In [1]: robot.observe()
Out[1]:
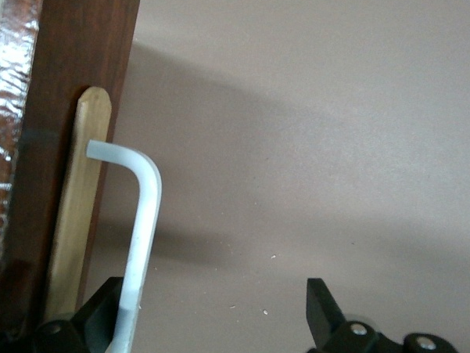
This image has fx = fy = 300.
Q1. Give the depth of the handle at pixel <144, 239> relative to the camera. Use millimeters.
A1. 115mm

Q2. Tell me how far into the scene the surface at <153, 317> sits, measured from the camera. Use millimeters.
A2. 284mm

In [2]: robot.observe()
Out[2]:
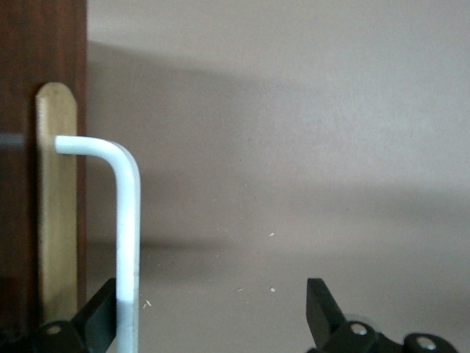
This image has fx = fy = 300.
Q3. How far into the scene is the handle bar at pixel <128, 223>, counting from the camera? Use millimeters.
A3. 118mm

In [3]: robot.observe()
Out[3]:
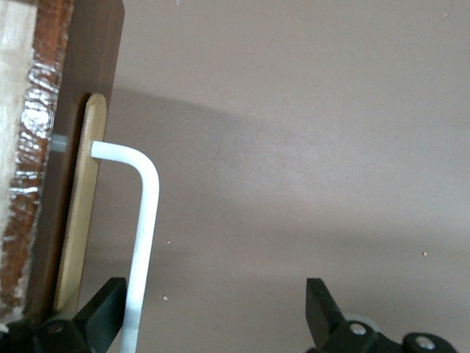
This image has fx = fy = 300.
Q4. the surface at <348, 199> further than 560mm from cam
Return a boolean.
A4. false

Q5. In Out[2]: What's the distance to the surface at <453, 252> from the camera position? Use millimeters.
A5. 300mm

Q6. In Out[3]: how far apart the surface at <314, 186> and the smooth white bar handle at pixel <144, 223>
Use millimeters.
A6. 253mm

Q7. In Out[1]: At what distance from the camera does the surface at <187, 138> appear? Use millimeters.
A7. 273mm

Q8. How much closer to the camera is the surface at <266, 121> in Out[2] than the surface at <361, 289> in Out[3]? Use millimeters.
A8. 75mm

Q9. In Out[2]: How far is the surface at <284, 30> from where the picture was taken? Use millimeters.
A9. 271mm

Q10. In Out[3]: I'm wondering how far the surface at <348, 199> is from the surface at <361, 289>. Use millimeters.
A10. 108mm

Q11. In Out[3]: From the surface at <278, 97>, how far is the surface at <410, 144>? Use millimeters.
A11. 179mm

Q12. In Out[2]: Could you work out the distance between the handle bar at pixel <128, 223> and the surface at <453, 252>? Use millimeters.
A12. 323mm

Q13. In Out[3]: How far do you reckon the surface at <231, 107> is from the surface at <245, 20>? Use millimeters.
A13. 94mm

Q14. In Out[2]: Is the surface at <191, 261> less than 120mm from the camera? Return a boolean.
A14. false

